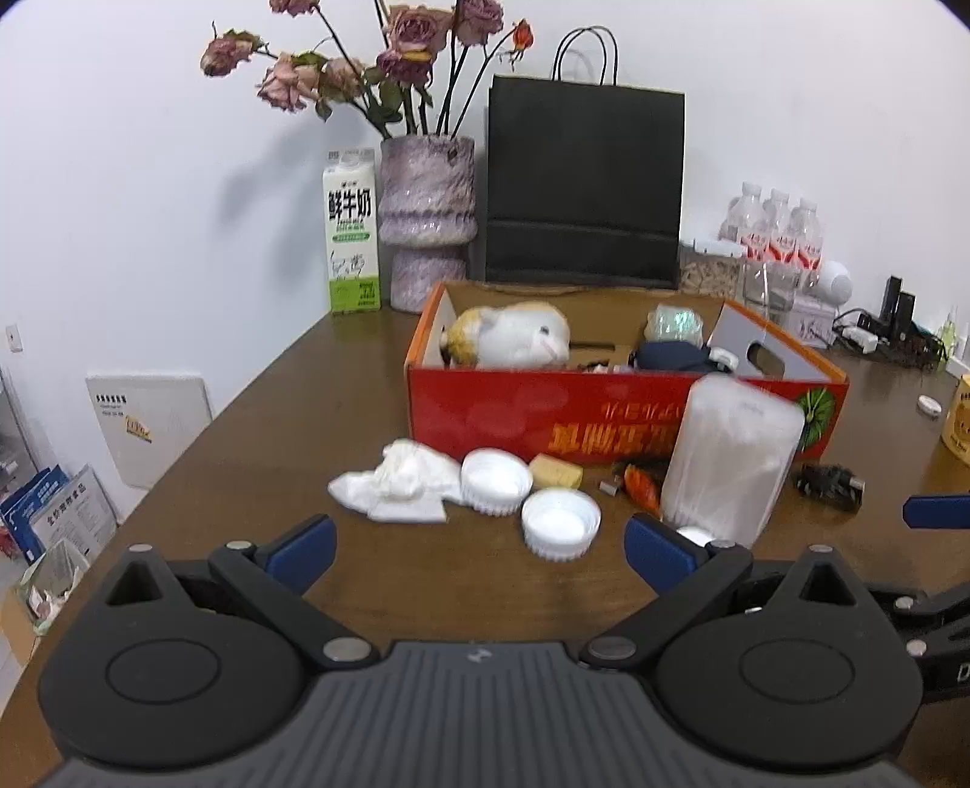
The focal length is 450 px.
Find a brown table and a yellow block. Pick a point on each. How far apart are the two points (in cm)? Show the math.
Brown table: pixel (243, 437), depth ≈ 32.4 cm
Yellow block: pixel (556, 471), depth ≈ 27.2 cm
Offset across the image ≈ 23.5 cm
Depth offset = 32.4 - 27.2 = 5.2 cm
Total distance = √(offset across the image² + depth offset²) = √(23.5² + 5.2²) = 24.1 cm
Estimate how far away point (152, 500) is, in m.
0.25
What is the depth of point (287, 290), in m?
0.71
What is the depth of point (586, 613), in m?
0.19
